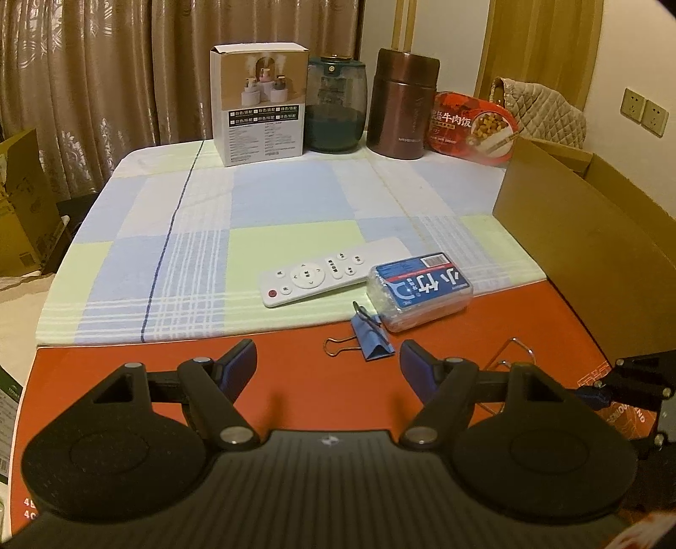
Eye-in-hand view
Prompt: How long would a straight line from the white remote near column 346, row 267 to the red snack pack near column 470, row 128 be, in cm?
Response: 45.4 centimetres.

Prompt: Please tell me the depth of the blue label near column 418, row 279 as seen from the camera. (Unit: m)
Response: 0.259 metres.

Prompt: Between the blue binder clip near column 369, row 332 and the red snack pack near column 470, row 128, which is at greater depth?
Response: The red snack pack.

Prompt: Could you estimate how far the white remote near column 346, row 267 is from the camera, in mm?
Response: 285 millimetres.

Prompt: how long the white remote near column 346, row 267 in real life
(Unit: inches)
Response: 5.7 inches.

